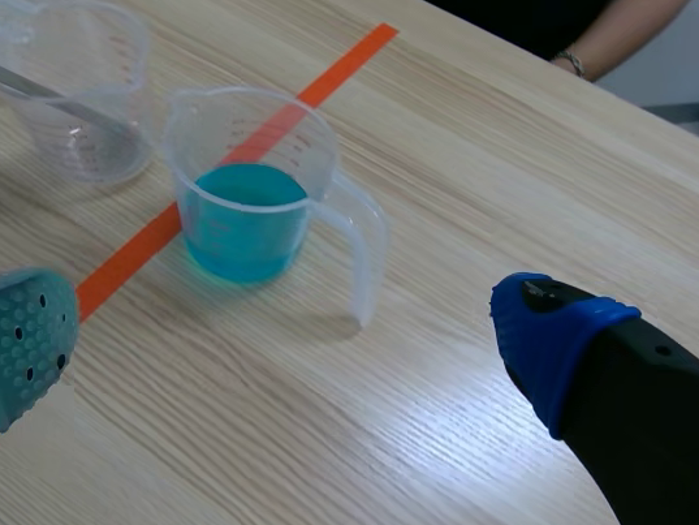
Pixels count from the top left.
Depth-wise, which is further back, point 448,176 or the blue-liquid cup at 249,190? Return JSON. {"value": "point 448,176"}
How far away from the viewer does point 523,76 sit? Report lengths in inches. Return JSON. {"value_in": 19.2}
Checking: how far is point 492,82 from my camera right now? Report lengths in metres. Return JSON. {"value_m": 0.476}
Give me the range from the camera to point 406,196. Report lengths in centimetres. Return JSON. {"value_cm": 38.7}
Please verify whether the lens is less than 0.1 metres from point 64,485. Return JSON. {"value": false}
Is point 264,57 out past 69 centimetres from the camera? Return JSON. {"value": false}
